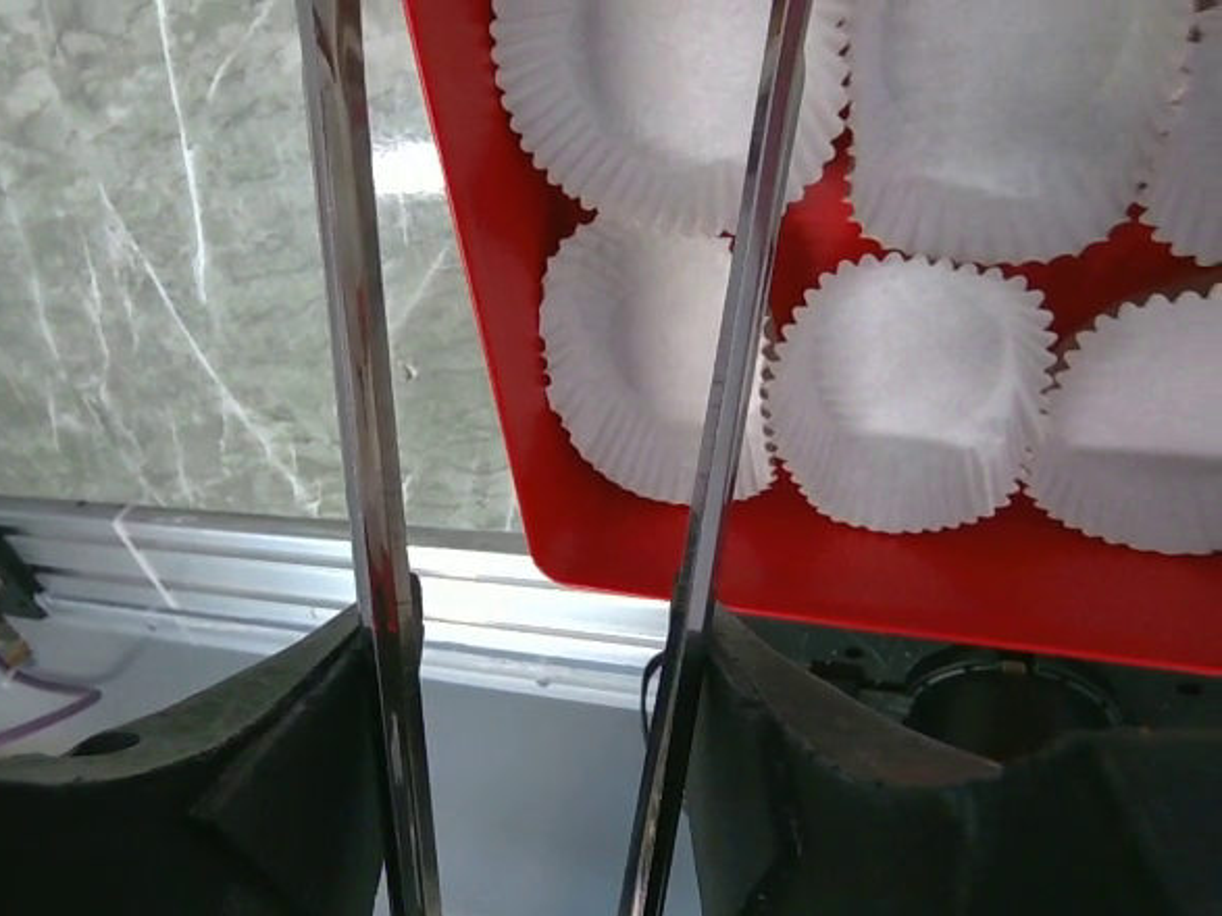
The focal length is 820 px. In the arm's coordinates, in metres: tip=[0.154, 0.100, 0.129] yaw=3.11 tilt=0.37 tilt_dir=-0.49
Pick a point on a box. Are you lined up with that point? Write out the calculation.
Box: at (827, 563)
Spot straight below the gripper: (695, 299)
Gap right in the image ≈ 0.052 m
Gap up in the image ≈ -0.052 m
Image right, in the arm's axes = (cos(yaw), sin(yaw)) = (cos(3.11), sin(3.11)) = (-1.000, 0.032)
Image up, in the arm's axes = (-sin(yaw), cos(yaw)) = (-0.032, -1.000)
Move = gap right * image right + gap up * image up = 0.052 * (-1.000, 0.032) + (-0.052) * (-0.032, -1.000) = (-0.050, 0.054) m
New position = tip + move = (0.154, 0.100) + (-0.050, 0.054) = (0.104, 0.154) m
Distance to move = sqrt((-0.050)^2 + 0.054^2) = 0.074 m
Lined up (within 0.02 m)? 0.074 >= 0.02, so no
